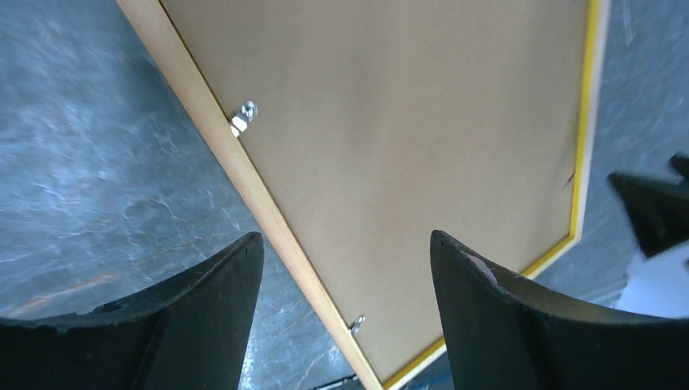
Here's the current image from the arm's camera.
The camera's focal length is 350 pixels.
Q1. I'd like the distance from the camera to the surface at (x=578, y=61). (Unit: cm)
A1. Approximately 32.8 centimeters.

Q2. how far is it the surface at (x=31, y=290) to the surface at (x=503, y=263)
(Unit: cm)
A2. Approximately 41.7 centimeters.

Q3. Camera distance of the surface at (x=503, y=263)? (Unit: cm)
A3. Approximately 41.0 centimeters.

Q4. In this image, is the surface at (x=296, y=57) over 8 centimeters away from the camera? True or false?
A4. True.

